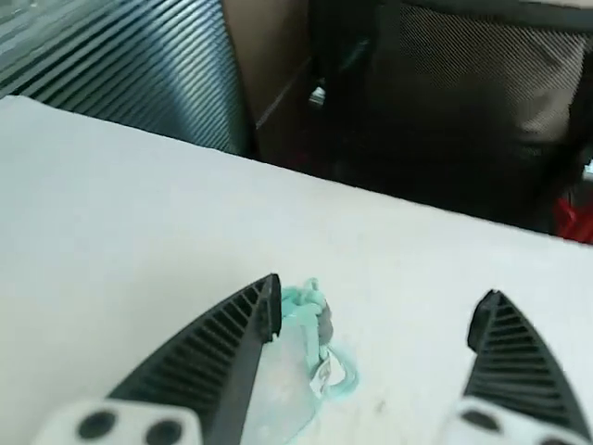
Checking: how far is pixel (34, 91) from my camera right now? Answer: about 68.4 centimetres
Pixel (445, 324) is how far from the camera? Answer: about 38.4 centimetres
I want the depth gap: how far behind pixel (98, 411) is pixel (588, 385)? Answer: about 27.3 centimetres
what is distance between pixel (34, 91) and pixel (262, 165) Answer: about 44.7 centimetres
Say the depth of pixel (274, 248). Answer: about 43.7 centimetres
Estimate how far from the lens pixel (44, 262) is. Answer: about 44.8 centimetres
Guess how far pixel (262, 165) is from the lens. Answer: about 50.1 centimetres
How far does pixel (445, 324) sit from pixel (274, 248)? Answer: about 17.8 centimetres
